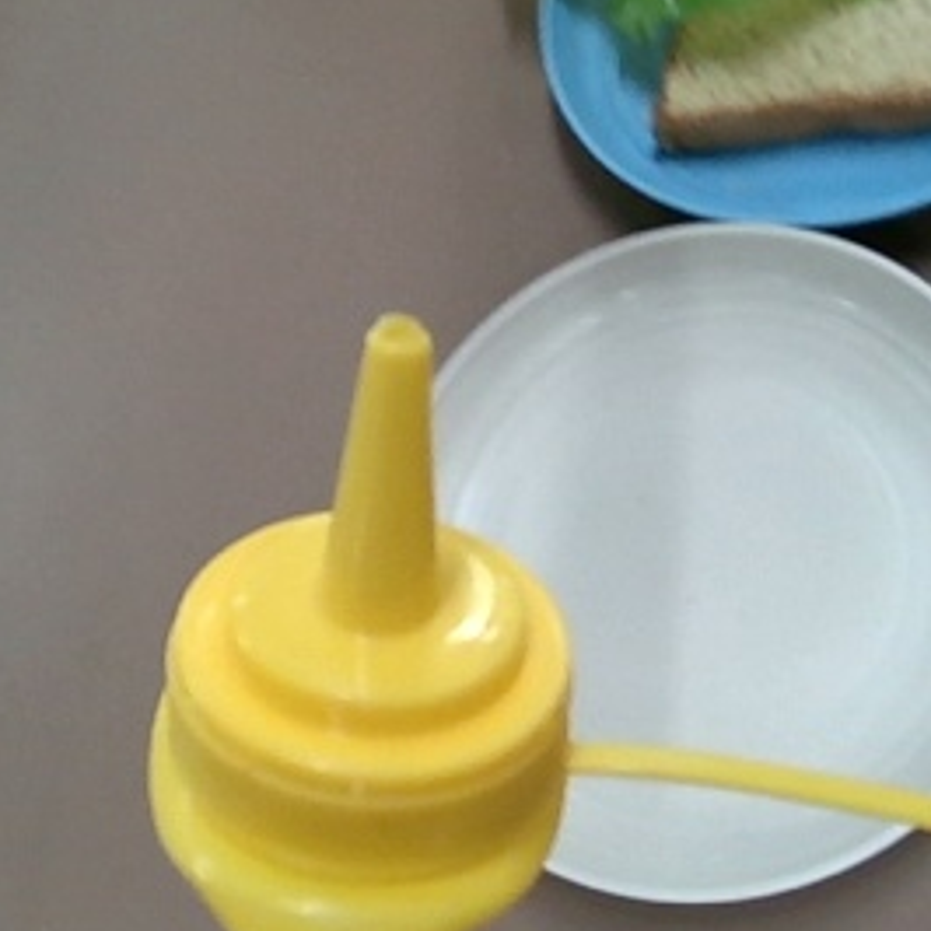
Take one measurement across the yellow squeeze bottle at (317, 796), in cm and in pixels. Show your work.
True size ≈ 4.1 cm
Endpoints: (153, 790), (563, 806)
Size in the image = √((563 - 153)² + (806 - 790)²) = 410 px
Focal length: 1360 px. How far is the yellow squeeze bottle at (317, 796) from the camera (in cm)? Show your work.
Depth = focal length · true size / size in the image = 1360 · 4.1 / 410 = 13.6 cm
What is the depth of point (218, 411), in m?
0.51
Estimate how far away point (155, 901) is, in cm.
45.0
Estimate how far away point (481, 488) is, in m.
0.44
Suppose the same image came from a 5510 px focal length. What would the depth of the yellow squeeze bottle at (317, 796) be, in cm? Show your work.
Depth = focal length · true size / size in the image = 5510 · 4.1 / 410 = 55.1 cm
